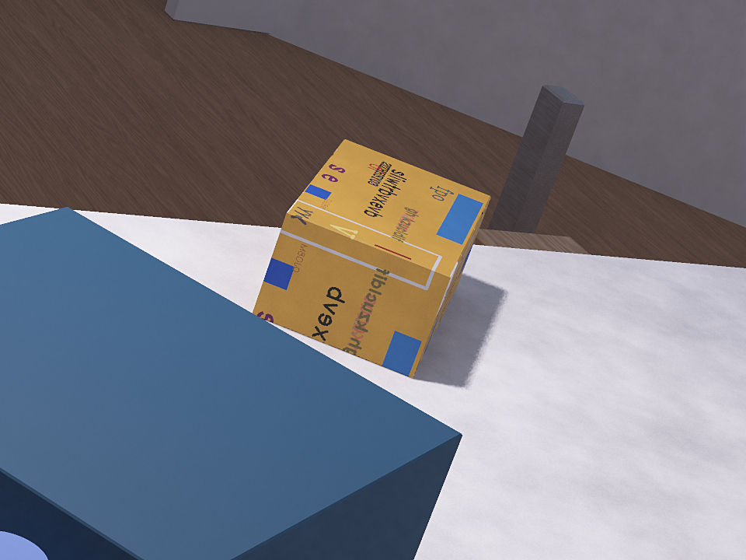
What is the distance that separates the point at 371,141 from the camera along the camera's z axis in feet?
12.960

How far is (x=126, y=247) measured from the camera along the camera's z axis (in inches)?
38.59

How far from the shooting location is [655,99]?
4185 millimetres

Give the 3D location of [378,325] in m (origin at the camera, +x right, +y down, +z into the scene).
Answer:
(0.003, 0.025, 1.194)

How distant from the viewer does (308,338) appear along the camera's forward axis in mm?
1203

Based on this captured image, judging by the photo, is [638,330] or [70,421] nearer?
[70,421]

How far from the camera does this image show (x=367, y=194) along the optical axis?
124.8 centimetres

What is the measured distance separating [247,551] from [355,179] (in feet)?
1.676

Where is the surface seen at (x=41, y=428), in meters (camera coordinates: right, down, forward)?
(-0.122, 0.055, 0.808)

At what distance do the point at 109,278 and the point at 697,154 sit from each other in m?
3.345

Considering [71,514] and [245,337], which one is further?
[245,337]

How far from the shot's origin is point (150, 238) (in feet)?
4.120

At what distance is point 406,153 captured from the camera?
395.6 cm

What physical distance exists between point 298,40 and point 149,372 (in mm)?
3479

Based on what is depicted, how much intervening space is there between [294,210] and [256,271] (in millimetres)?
86

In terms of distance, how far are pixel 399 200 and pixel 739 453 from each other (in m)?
0.243

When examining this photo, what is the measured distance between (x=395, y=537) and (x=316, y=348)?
0.296 metres

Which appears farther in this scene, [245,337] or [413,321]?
[413,321]

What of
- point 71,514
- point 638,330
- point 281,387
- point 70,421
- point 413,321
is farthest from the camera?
point 638,330

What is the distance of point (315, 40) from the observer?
14.144 feet

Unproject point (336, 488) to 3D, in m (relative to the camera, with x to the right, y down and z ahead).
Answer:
(-0.014, 0.080, 0.841)

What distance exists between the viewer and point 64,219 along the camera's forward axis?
986 millimetres

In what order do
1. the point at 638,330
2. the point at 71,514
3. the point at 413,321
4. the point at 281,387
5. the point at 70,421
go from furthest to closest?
the point at 638,330 → the point at 413,321 → the point at 281,387 → the point at 70,421 → the point at 71,514
